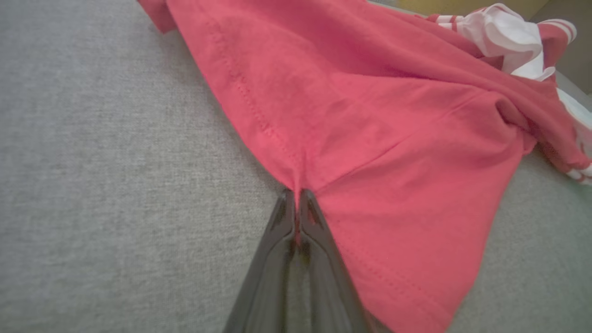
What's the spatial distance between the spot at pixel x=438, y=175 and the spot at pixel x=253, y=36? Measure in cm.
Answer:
11.9 centimetres
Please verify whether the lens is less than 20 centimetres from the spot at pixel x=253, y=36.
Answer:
Yes
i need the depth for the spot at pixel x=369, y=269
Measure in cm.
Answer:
9.2 centimetres
